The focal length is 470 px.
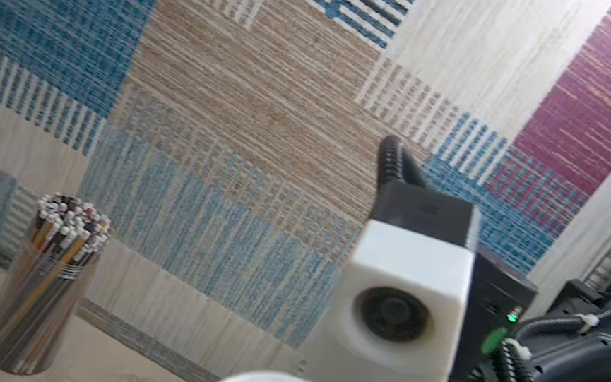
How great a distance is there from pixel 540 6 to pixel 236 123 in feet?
1.28

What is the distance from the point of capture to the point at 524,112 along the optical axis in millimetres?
648

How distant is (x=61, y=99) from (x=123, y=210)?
0.16 meters

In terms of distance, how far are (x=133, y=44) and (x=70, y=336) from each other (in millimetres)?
374

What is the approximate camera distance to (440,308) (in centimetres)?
12.7

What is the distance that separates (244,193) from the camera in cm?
67.0

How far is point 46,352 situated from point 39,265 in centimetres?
11.1

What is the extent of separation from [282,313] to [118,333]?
0.857 feet

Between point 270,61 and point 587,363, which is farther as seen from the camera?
point 270,61

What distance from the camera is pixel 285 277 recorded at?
0.69m

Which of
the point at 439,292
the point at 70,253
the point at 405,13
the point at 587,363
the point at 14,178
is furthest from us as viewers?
the point at 14,178

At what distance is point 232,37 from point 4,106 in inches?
13.22

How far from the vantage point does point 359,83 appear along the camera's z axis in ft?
2.10

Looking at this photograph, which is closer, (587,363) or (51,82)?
(587,363)

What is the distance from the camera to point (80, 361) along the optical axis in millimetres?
568

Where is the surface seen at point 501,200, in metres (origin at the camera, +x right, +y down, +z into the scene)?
(0.260, 0.016, 0.672)

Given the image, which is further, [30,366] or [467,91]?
[467,91]

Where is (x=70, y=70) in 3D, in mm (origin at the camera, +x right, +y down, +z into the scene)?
(-320, -150, 640)

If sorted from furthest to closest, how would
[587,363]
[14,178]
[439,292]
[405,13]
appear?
[14,178]
[405,13]
[587,363]
[439,292]

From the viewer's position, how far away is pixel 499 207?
0.67 m

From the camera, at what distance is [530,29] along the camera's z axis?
628mm

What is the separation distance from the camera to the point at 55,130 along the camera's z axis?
2.151 ft

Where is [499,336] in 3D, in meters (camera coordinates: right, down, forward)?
(0.085, 0.062, 0.215)
